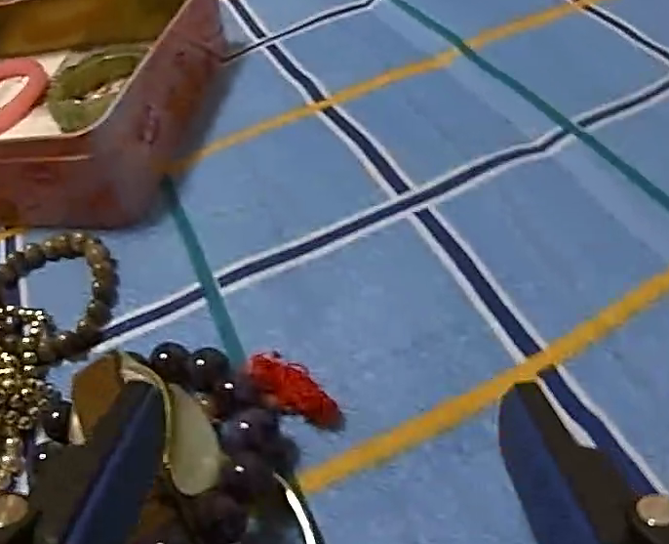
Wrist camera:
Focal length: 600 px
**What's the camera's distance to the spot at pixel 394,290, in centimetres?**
About 19.0 cm.

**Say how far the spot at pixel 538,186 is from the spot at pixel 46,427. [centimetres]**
About 18.7 cm.

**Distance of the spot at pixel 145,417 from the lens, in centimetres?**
About 9.9 cm.

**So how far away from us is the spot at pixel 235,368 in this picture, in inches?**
About 7.0 in.

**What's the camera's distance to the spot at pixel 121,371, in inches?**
About 6.3 in.

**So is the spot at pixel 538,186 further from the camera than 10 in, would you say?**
No.

